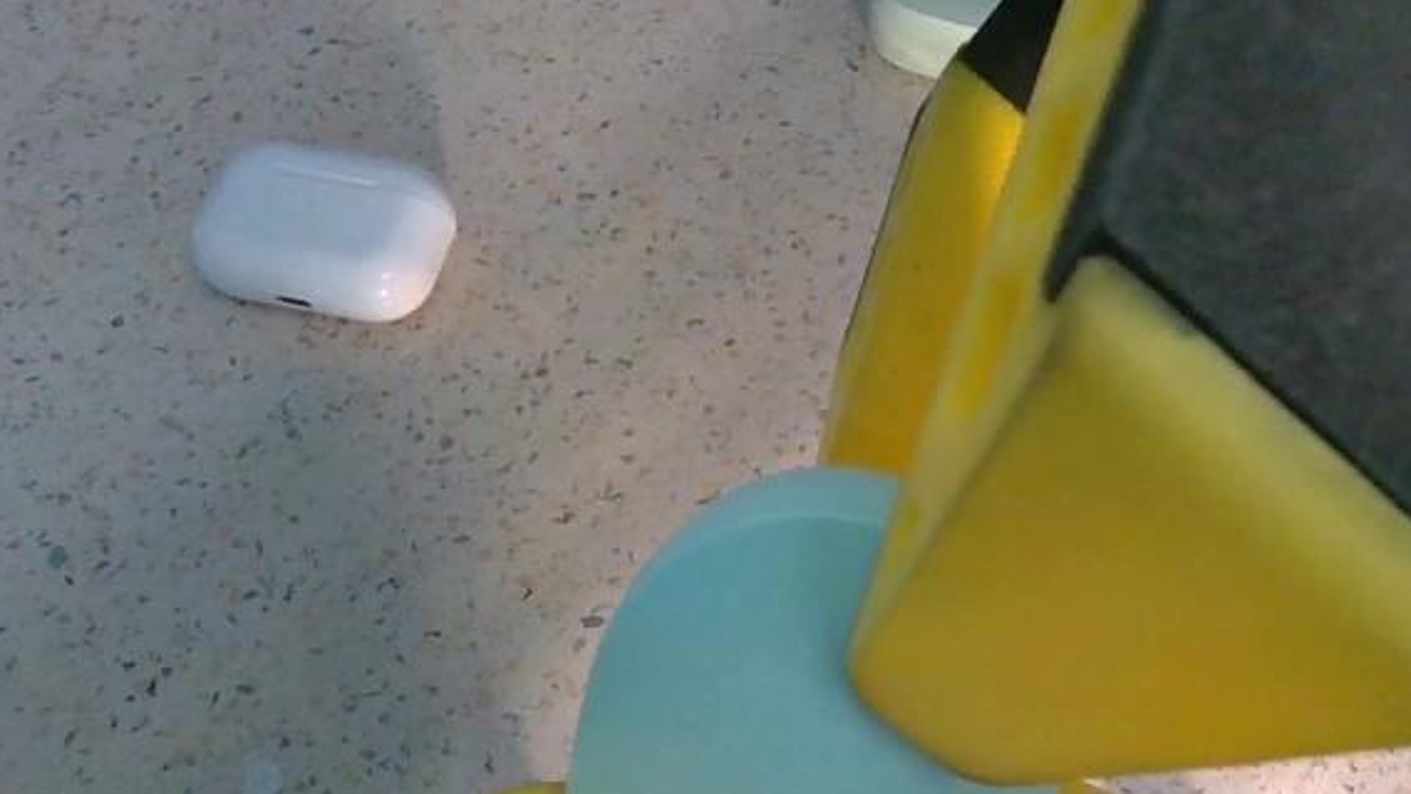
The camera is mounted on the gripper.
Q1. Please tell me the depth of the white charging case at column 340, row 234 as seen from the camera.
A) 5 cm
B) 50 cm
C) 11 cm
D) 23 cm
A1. D

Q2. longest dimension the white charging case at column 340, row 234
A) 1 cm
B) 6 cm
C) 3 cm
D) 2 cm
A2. B

